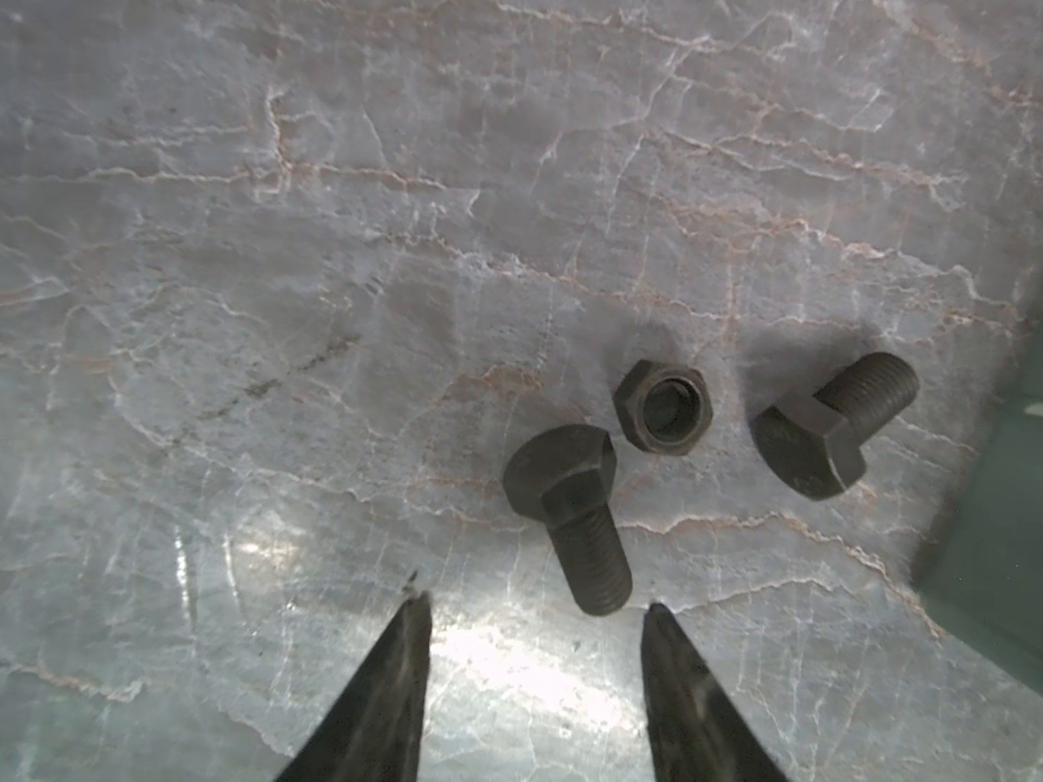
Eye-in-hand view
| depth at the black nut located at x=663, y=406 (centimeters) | 11.7 |
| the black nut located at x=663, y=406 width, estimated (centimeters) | 2.4 |
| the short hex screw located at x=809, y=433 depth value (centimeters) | 11.0 |
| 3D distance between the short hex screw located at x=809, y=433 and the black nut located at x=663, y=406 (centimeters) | 3.3 |
